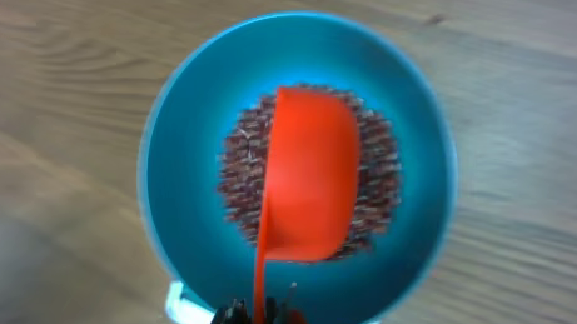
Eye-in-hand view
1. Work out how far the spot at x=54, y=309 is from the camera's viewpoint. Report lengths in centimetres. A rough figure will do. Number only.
37
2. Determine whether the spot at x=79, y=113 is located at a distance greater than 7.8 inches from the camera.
Yes
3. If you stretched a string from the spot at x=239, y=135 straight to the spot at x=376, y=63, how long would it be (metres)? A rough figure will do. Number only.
0.10
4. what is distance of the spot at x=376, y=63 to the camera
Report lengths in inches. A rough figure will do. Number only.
9
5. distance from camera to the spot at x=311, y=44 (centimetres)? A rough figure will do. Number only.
23
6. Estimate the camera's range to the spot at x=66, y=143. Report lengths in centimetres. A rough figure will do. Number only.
37
